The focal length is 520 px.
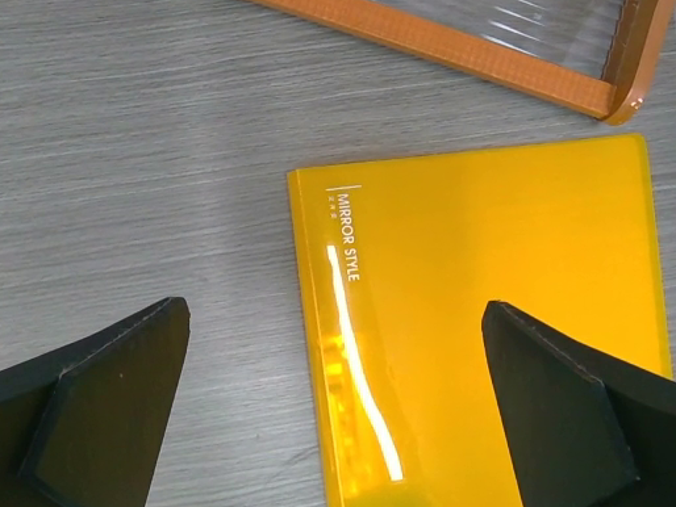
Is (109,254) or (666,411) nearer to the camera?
(666,411)

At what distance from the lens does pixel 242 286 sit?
324mm

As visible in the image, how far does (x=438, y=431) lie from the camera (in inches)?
12.59

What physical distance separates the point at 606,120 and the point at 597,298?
11.4 centimetres

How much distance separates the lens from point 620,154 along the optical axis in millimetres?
336

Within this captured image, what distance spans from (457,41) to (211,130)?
16.0cm

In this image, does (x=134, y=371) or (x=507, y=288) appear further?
(x=507, y=288)

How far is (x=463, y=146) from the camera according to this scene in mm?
332

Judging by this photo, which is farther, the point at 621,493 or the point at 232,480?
the point at 232,480

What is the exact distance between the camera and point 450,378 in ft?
1.05

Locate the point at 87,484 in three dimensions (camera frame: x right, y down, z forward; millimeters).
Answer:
(-46, 42, 94)

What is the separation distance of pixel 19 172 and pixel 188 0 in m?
0.15

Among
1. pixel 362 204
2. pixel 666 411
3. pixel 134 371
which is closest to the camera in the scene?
pixel 666 411

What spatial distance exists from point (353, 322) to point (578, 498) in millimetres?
223

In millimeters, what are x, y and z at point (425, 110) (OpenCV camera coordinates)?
(56, -92, 329)

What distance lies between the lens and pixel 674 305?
345 mm

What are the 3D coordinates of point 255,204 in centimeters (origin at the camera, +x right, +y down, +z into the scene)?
(-5.2, -3.1, 32.4)

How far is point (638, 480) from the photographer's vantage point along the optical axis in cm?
7.3

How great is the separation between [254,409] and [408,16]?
0.26 metres

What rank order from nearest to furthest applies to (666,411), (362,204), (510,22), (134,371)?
(666,411)
(134,371)
(362,204)
(510,22)

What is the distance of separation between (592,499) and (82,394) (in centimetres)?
9.0

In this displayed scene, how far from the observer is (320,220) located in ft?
1.00

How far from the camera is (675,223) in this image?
344mm
